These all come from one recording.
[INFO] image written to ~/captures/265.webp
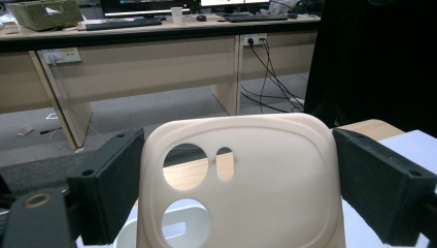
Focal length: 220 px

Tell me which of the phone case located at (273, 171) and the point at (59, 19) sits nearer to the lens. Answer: the phone case located at (273, 171)
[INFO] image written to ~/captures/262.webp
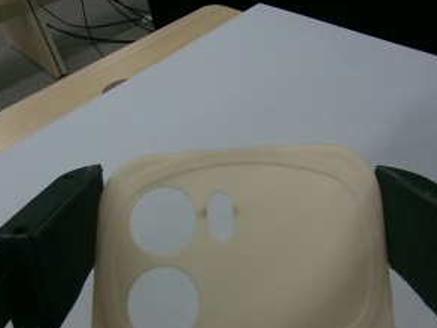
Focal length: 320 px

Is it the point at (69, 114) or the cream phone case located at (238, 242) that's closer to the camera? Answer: the cream phone case located at (238, 242)
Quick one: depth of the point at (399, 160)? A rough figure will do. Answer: 0.3 m
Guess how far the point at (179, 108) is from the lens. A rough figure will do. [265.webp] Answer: 2.1 m
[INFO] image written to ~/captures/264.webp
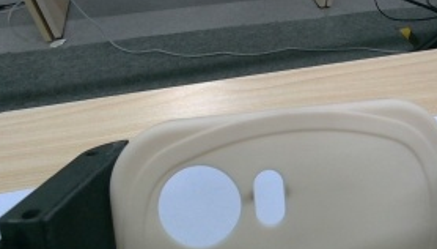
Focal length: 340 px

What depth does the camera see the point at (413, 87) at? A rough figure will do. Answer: 0.3 m
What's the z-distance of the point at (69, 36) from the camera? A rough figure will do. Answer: 1.5 m
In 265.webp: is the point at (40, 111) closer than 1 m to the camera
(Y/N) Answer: N
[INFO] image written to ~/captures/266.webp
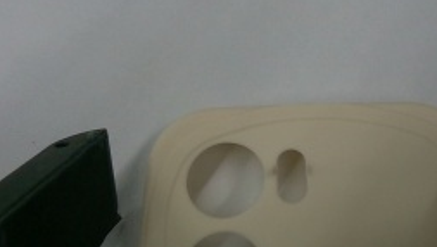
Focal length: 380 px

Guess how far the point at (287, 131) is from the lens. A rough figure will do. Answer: 0.1 m
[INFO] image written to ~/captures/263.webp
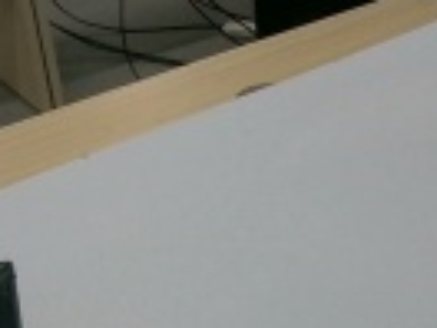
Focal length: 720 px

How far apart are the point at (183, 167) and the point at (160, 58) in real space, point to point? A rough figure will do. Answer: 1.6 m
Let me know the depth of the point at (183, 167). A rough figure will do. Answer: 0.4 m
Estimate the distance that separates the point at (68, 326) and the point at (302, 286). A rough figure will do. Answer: 0.1 m
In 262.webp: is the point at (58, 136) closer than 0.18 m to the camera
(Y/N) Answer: N
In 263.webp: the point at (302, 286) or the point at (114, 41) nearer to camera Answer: the point at (302, 286)
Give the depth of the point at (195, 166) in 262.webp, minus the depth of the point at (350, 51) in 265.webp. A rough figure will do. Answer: -1.1 m
